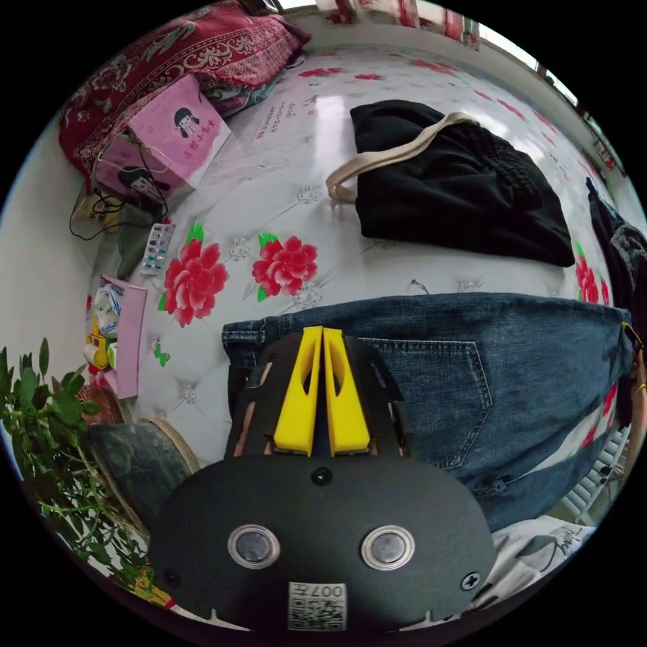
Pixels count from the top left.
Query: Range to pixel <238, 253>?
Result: 0.199 metres
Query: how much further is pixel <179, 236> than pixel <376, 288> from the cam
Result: 0.046 metres
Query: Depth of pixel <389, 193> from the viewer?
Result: 0.134 metres
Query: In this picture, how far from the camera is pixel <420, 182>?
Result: 0.128 metres
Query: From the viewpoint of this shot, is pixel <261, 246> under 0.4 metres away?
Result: yep
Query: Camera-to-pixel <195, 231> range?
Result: 0.214 metres
